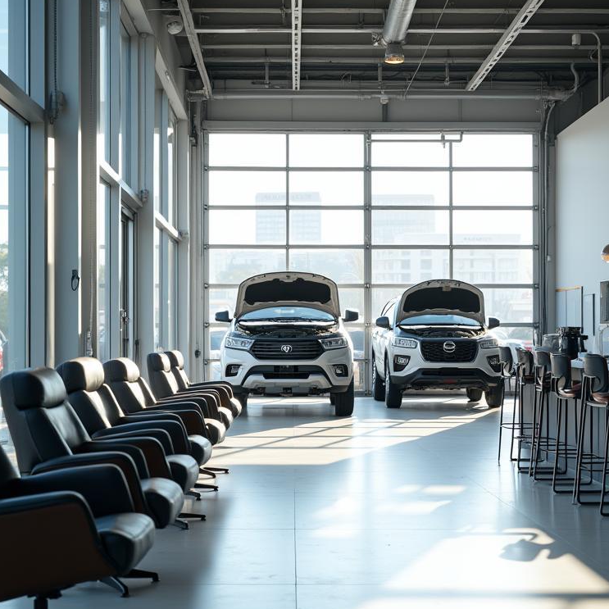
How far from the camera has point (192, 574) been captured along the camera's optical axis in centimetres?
405

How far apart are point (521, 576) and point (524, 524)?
1168mm

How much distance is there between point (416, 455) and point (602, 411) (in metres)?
1.81

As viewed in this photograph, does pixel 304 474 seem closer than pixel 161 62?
Yes

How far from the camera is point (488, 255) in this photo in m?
15.8

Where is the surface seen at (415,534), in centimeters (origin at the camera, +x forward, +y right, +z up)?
(481, 59, -121)

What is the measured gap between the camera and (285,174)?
51.8 feet

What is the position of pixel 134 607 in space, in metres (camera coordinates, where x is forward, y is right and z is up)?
(3.54, -0.66, -1.17)

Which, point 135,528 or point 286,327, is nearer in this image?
point 135,528

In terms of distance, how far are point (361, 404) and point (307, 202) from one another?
4067 millimetres

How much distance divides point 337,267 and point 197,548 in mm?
11441

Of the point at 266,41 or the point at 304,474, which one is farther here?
the point at 266,41

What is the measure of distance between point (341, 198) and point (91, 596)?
1256cm

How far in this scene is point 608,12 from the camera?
471 inches

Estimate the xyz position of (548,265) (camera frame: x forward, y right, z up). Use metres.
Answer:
(15.65, 4.15, 0.65)

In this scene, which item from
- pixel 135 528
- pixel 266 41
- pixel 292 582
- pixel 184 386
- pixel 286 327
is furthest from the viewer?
pixel 266 41

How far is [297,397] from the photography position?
37.0 ft

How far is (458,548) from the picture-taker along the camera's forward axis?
4481mm

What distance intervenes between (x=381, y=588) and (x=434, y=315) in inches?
348

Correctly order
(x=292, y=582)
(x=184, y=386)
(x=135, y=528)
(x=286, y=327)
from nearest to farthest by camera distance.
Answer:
1. (x=135, y=528)
2. (x=292, y=582)
3. (x=184, y=386)
4. (x=286, y=327)

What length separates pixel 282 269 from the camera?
1578 centimetres

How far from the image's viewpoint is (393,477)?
6703mm

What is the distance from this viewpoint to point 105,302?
859 centimetres
